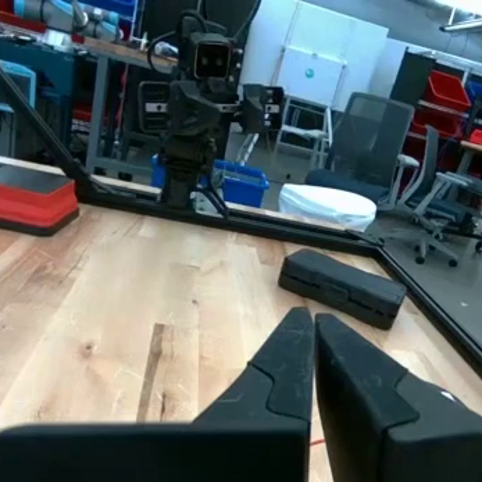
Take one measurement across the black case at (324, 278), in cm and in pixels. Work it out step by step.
True size ≈ 15.3 cm
Edge pixels: (285, 262), (398, 309)
Apparent size = √((398 − 285)² + (309 − 262)²) = 122 px
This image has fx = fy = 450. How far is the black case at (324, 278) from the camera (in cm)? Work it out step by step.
Depth = focal length × true size / apparent size = 450 × 15.3 / 122 = 56.4 cm
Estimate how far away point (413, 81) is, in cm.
439.4
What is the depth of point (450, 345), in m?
0.56
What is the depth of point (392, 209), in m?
3.37
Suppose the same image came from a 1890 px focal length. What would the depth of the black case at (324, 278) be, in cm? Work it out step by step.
Depth = focal length × true size / apparent size = 1890 × 15.3 / 122 = 237.0 cm
